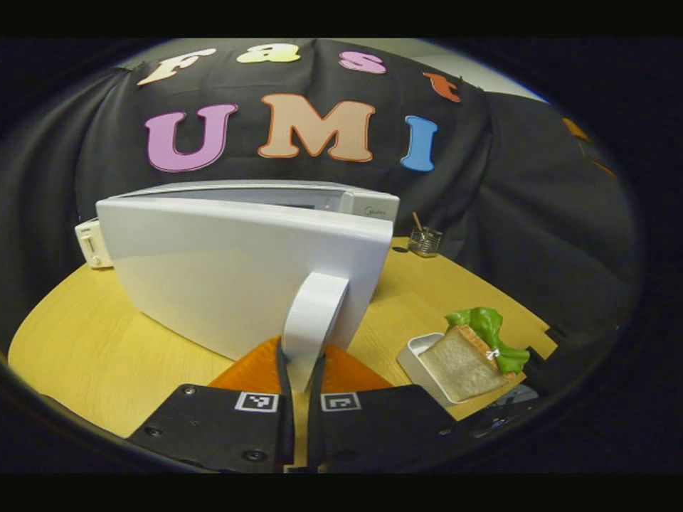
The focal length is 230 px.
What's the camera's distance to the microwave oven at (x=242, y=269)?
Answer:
13.9cm.
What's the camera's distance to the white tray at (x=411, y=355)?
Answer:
25.6cm.
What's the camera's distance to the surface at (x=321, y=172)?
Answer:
66.4cm.
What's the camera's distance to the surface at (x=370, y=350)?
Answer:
30.6cm.
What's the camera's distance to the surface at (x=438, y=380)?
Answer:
20.8cm.
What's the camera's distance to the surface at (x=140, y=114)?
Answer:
35.2cm.
